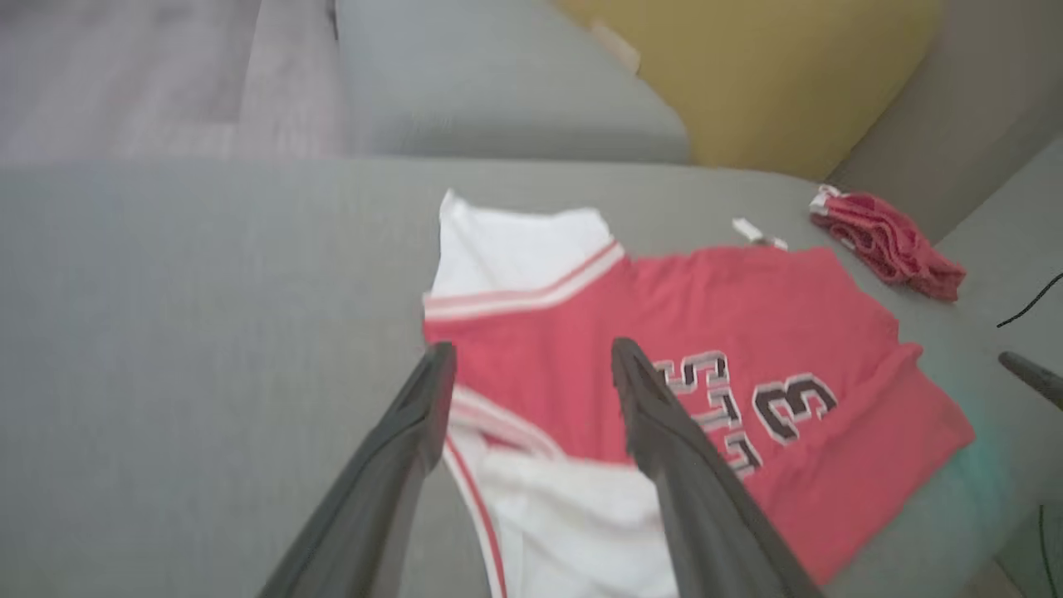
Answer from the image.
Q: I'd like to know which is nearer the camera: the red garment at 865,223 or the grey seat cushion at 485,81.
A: the red garment
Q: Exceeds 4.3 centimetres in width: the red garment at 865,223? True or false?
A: true
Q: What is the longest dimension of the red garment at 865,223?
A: approximately 207 millimetres
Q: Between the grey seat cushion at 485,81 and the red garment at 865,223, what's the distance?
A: approximately 531 millimetres
